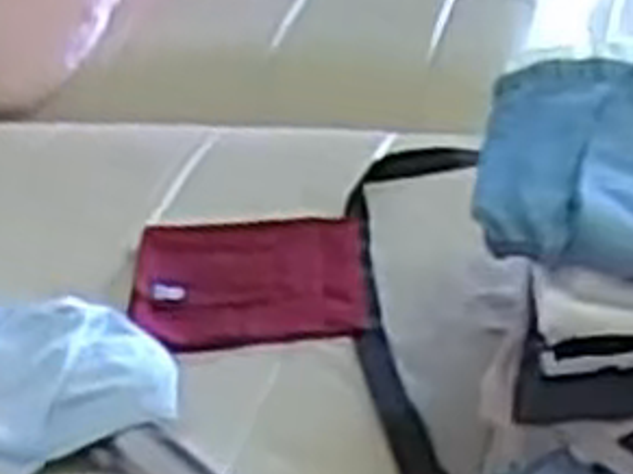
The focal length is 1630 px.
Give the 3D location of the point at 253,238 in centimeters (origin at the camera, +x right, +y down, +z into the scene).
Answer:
(-5.0, 0.1, 131.3)

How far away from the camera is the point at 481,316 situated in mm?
1180

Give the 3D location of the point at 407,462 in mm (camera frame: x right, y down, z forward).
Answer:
(59, 146, 1061)

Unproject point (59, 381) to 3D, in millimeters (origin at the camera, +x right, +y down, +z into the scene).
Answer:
(-170, 96, 1109)

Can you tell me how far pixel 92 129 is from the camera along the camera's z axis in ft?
5.041

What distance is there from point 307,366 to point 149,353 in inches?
4.39

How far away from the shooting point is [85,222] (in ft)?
4.672

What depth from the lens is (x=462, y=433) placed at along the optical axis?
1.052m

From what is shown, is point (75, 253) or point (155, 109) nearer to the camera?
point (75, 253)

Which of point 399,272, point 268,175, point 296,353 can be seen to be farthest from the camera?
point 268,175

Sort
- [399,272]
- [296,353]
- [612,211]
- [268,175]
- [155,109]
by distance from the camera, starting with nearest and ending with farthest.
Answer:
[612,211], [296,353], [399,272], [268,175], [155,109]

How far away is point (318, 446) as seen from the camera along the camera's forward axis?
3.526 feet

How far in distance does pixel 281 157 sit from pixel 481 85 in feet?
1.029

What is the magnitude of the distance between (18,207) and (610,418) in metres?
0.650

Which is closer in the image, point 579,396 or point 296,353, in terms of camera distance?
point 579,396

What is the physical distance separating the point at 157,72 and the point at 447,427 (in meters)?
0.612

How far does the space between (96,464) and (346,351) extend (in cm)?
19.1

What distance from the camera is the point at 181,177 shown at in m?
1.438

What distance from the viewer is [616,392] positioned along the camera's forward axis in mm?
939

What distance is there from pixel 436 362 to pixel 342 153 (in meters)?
0.350

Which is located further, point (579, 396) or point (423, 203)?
point (423, 203)

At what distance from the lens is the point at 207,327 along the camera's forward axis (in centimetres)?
121.2

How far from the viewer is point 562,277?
907mm
